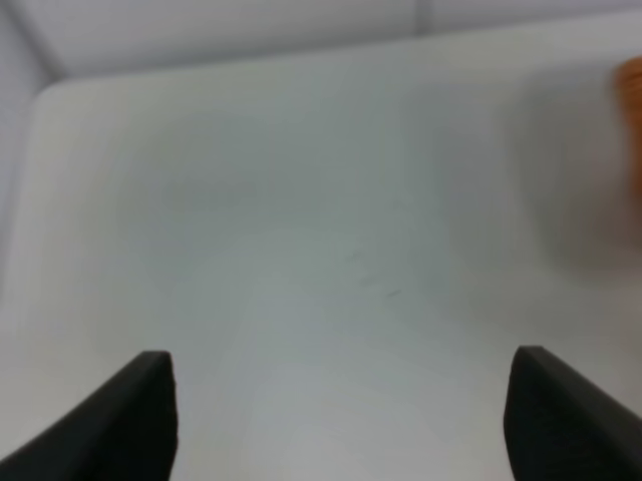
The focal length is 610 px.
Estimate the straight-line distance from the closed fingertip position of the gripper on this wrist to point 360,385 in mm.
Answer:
338

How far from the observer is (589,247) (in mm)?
489

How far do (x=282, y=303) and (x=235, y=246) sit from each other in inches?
2.79

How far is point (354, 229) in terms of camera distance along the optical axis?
52.0 cm

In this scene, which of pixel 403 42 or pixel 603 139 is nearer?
pixel 603 139

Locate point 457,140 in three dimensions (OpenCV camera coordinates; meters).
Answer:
(0.119, -0.094, 0.558)

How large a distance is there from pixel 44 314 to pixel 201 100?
253 mm

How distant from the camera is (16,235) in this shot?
1.818ft

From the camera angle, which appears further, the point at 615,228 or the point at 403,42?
the point at 403,42

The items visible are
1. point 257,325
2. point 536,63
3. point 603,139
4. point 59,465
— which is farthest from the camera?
point 536,63

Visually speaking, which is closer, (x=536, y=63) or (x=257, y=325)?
(x=257, y=325)

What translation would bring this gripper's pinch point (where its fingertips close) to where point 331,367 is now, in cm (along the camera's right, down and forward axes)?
(0.0, 6.4, 33.8)

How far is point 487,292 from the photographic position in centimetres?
47.9

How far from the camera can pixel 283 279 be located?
50.3 centimetres

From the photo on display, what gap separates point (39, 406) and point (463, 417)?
319 millimetres

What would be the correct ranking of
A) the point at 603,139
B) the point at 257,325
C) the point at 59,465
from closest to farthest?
the point at 59,465 → the point at 257,325 → the point at 603,139

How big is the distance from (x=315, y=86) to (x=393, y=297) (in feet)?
0.804

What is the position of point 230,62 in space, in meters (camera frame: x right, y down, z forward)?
(-0.102, -0.189, 0.640)

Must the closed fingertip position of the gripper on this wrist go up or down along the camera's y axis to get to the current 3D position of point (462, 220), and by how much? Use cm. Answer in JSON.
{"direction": "up", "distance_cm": 4.9}

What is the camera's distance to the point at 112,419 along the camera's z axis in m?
0.093

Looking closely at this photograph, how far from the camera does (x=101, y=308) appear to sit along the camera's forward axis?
50.8 cm

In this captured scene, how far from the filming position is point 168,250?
53.0 cm

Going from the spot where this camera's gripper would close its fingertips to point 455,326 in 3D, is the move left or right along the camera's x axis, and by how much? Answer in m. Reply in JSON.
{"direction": "right", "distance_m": 0.095}

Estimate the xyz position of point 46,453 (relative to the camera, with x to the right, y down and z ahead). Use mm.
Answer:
(-39, 29, 85)

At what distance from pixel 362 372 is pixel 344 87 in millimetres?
293

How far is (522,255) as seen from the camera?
492 mm

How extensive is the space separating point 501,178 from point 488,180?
0.011m
